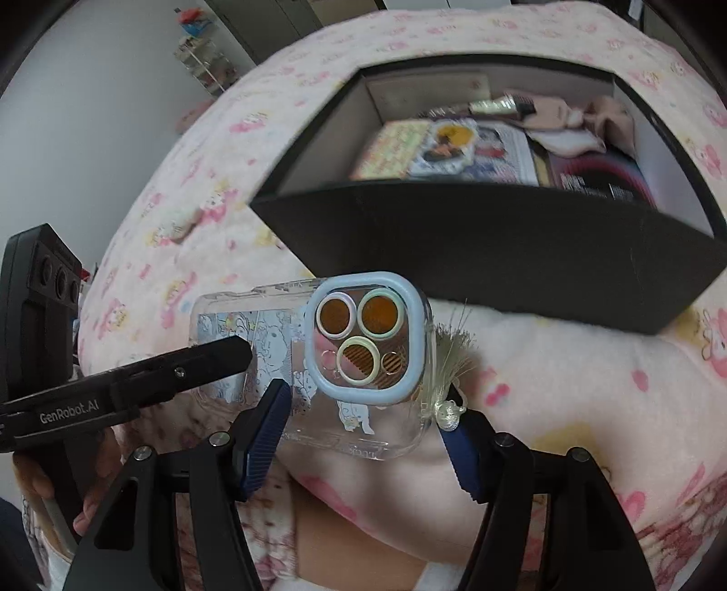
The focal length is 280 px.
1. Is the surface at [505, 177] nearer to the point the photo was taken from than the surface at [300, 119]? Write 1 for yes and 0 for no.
1
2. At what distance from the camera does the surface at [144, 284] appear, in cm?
37.3
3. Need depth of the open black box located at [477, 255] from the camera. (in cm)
13.9
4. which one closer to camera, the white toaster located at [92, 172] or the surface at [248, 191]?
Not visible.
